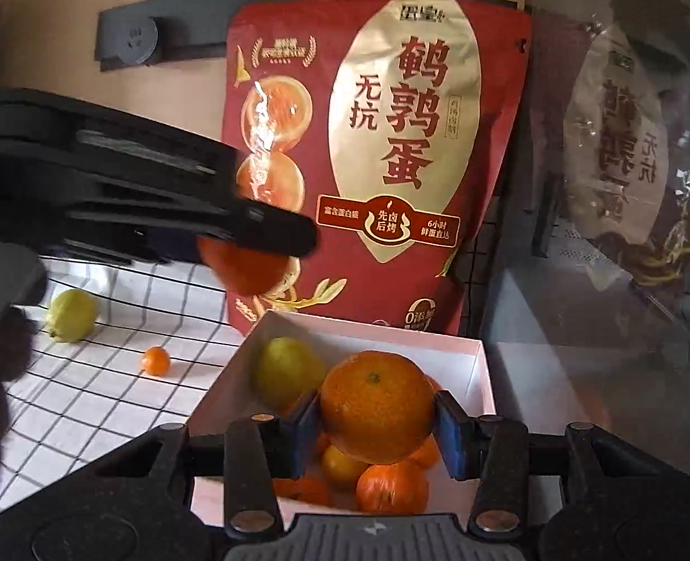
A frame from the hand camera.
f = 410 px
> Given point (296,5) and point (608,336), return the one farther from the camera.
point (296,5)
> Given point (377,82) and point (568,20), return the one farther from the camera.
point (377,82)
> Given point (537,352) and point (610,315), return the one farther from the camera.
point (537,352)
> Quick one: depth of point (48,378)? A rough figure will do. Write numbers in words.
three hundred forty-three millimetres
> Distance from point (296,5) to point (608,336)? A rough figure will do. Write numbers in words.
three hundred seventy-two millimetres
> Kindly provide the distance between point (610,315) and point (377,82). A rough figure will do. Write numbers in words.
two hundred forty-one millimetres
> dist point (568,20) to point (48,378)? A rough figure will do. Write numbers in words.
five hundred fifty-nine millimetres
